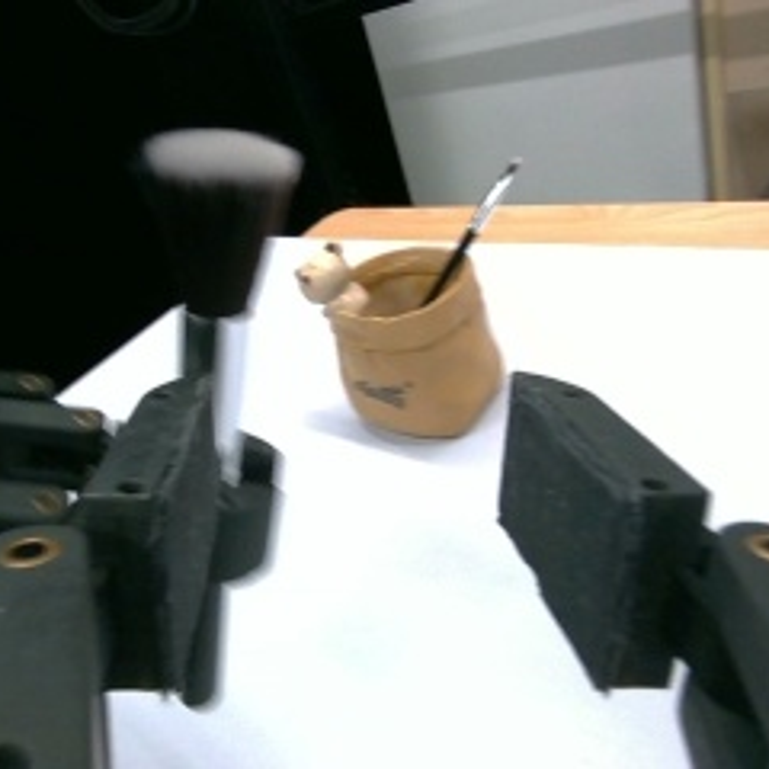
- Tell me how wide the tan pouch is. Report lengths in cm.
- 7.4 cm
